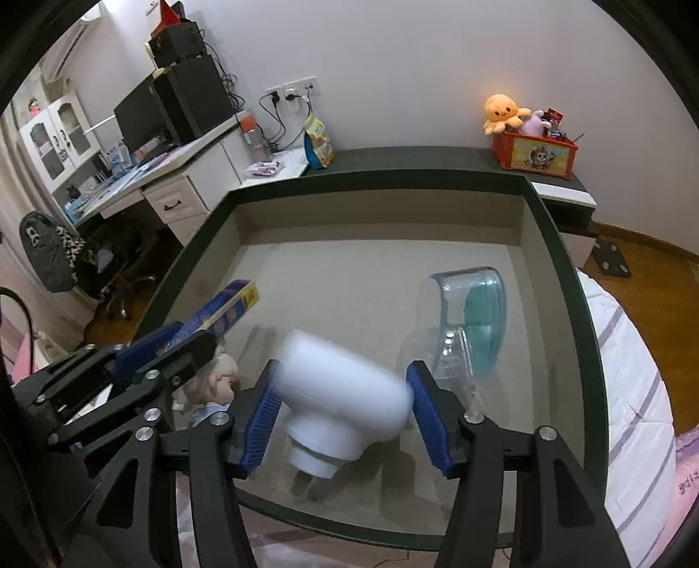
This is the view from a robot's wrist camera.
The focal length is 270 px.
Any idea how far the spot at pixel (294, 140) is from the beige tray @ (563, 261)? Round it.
~50 inches
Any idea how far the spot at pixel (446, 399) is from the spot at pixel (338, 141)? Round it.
~49 inches
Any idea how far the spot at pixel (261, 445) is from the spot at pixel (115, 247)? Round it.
~71 inches
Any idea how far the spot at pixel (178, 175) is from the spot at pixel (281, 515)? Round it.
~40 inches
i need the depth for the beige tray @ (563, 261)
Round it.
4 inches, roughly.
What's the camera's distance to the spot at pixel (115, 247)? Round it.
About 46 inches from the camera.
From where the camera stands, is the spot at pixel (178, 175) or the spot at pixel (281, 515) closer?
The nearer one is the spot at pixel (281, 515).
